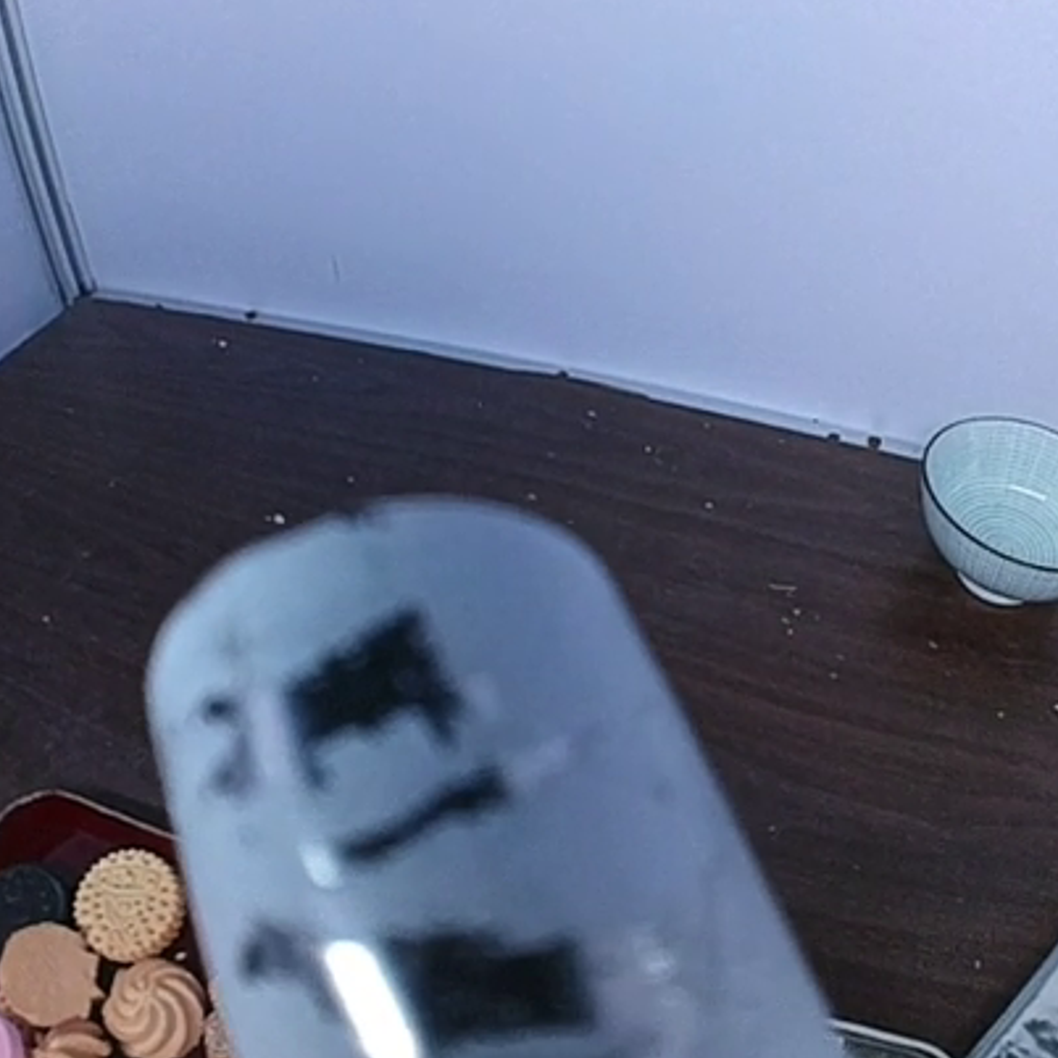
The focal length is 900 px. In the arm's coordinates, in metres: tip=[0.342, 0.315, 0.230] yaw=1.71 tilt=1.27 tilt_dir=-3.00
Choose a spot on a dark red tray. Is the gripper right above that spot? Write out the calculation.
Dark red tray: pixel (53, 827)
Spot straight below the gripper: below the picture
Offset right in the picture ~ -0.231 m
Offset up in the picture ~ 0.121 m
Picture right, in the arm's axes = (cos(yaw), sin(yaw)) = (cos(1.71), sin(1.71)) = (-0.139, 0.990)
Picture up, in the arm's axes = (-sin(yaw), cos(yaw)) = (-0.990, -0.139)
Move = offset right * picture right + offset up * picture up = -0.231 * (-0.139, 0.990) + 0.121 * (-0.990, -0.139) = (-0.088, -0.246) m
Goal = tip + move = (0.342, 0.315) + (-0.088, -0.246) = (0.254, 0.069) m
Distance to move = sqrt((-0.088)**2 + (-0.246)**2) = 0.261 m
Lined up (within 0.02 m)? 0.261 >= 0.02, so no
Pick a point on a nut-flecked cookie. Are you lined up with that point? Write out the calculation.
Nut-flecked cookie: pixel (130, 898)
Spot straight below the gripper: below the picture
Offset right in the picture ~ -0.182 m
Offset up in the picture ~ 0.092 m
Picture right, in the arm's axes = (cos(yaw), sin(yaw)) = (cos(1.71), sin(1.71)) = (-0.139, 0.990)
Picture up, in the arm's axes = (-sin(yaw), cos(yaw)) = (-0.990, -0.139)
Move = offset right * picture right + offset up * picture up = -0.182 * (-0.139, 0.990) + 0.092 * (-0.990, -0.139) = (-0.066, -0.193) m
Goal = tip + move = (0.342, 0.315) + (-0.066, -0.193) = (0.276, 0.122) m
Distance to move = sqrt((-0.066)**2 + (-0.193)**2) = 0.204 m
Lined up (within 0.02 m)? 0.204 >= 0.02, so no
